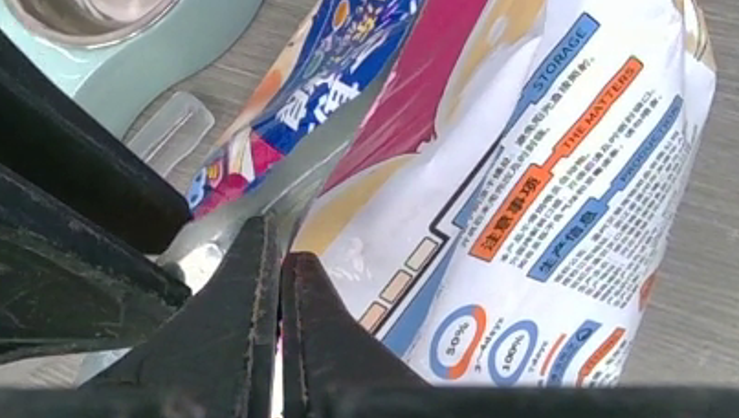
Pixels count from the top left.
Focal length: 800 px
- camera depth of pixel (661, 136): 0.240m
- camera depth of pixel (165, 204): 0.148m
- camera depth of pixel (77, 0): 0.456m
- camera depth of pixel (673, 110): 0.238m
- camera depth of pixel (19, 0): 0.425m
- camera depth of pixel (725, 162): 0.398m
